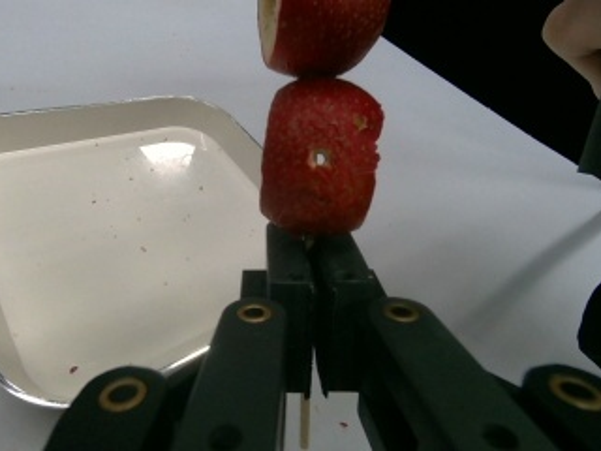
width of the red cored fruit seen at (320, 160) in scene:
2.3cm
farther from camera (the red cored fruit seen at (320, 160) vs the white tray):
The white tray
